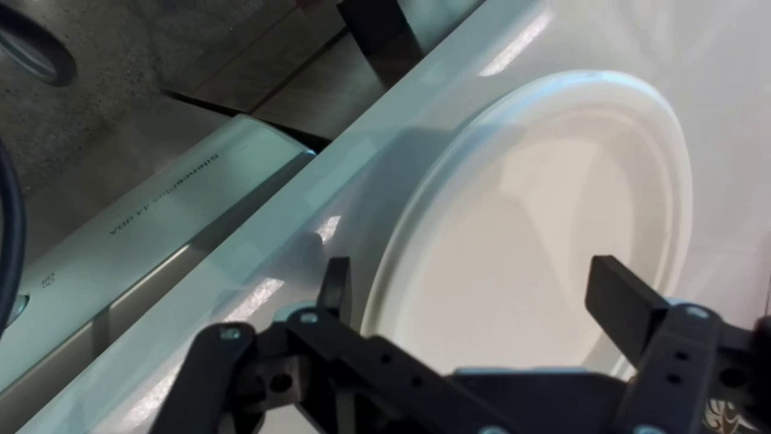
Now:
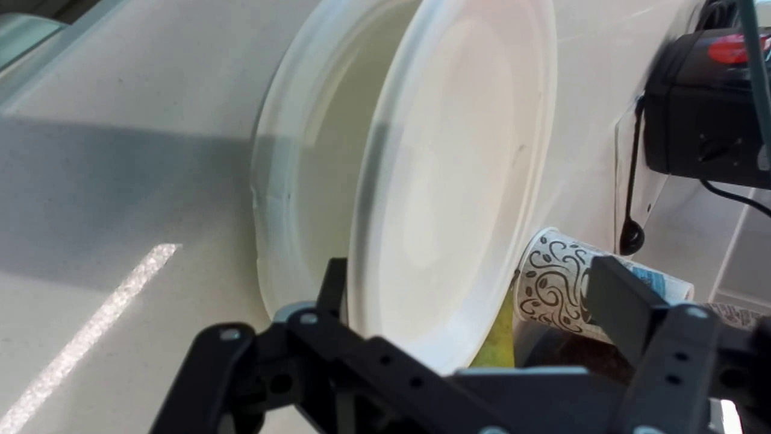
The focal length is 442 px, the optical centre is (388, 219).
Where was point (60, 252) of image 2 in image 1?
hidden
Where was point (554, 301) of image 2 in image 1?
hidden
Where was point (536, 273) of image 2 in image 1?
hidden
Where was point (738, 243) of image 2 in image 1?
out of view
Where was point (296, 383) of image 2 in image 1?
on the gripper
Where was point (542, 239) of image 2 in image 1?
hidden
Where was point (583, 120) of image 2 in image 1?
[744, 215]
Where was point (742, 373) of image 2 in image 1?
on the gripper
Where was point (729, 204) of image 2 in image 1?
out of view
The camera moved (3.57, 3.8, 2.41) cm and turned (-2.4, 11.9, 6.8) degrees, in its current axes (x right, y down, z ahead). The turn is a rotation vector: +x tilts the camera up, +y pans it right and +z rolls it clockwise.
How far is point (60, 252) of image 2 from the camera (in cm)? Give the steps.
In image 1: hidden, so can't triangulate
Depth: about 13.5 cm
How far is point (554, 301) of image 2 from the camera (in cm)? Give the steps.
In image 1: hidden, so can't triangulate
Depth: about 34.6 cm
